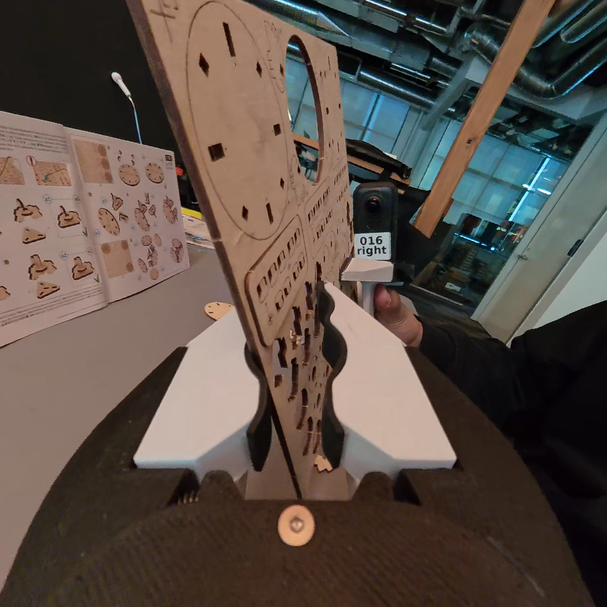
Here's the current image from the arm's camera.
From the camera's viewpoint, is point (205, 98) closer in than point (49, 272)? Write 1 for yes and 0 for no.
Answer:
1
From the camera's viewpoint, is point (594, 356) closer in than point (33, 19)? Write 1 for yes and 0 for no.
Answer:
0
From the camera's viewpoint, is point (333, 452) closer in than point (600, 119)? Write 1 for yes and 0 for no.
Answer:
1
